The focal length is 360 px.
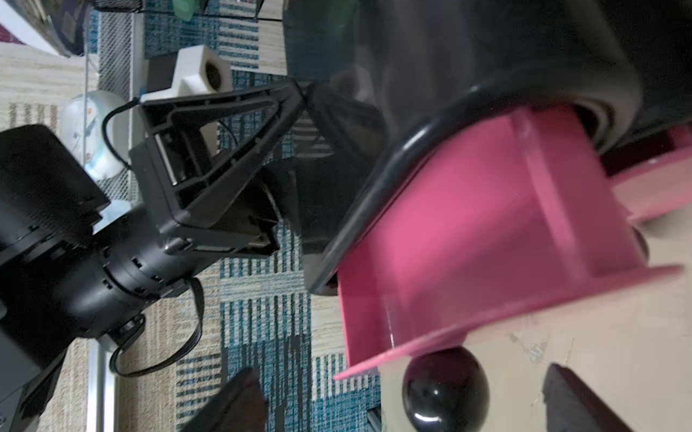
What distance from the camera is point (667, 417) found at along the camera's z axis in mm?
190

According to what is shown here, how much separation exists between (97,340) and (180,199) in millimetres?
152

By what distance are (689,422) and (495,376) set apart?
0.169 m

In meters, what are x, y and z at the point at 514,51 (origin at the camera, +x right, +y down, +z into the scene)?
(0.034, -0.031, 0.068)

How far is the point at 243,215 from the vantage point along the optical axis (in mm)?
239

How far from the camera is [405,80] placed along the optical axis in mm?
85

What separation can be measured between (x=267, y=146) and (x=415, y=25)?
0.123 m

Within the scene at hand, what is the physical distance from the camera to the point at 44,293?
0.252 m

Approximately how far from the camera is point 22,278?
0.247 m

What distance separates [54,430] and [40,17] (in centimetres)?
50.6

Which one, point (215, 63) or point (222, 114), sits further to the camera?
point (215, 63)

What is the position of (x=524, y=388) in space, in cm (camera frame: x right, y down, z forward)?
(15.2, 13.5, 30.1)

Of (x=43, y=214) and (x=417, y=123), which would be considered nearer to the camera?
(x=417, y=123)

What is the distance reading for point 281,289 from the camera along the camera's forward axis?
667 mm

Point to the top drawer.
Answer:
[480, 210]

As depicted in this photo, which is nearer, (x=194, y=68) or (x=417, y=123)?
(x=417, y=123)

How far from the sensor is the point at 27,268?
253mm

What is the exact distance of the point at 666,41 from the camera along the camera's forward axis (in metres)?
0.090
